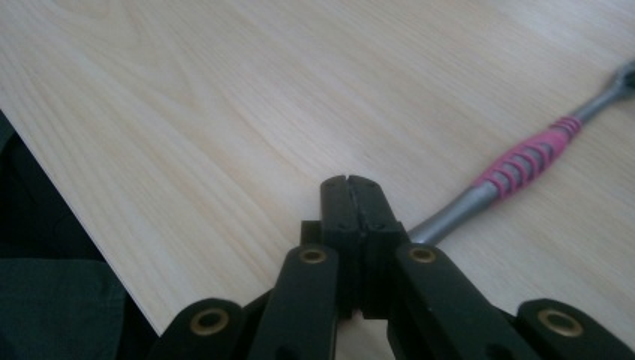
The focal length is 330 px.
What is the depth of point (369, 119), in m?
0.132
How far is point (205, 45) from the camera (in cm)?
15.2
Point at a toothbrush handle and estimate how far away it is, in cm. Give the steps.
Location: (526, 167)
Opposite edges: (518, 144), (539, 173)
Size in pixels = √((539 - 518)² + (173 - 144)²) = 36 px
Real size ≈ 1.3 cm
Distance = focal length × real size / size in pixels = 330 × 1.3 / 36 = 11.9 cm
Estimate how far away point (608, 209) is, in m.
0.112
